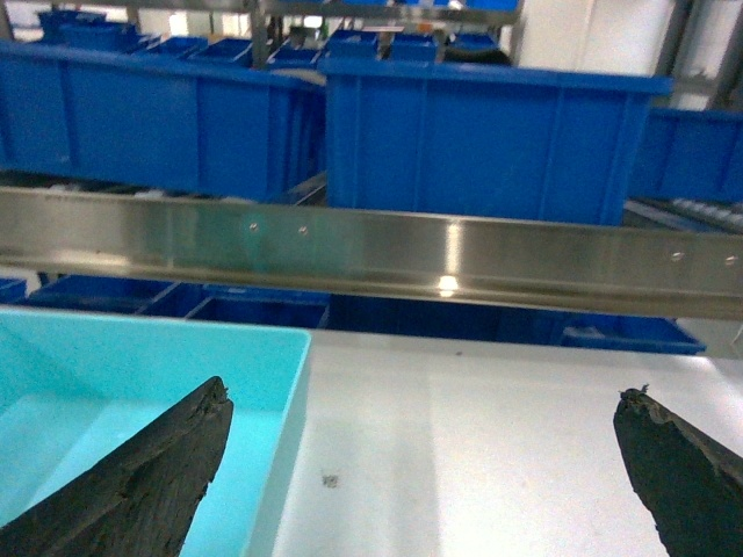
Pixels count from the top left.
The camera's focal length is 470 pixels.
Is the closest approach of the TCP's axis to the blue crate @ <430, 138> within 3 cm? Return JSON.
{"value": false}
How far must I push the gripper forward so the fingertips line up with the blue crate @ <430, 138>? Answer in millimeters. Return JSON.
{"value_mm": 433}
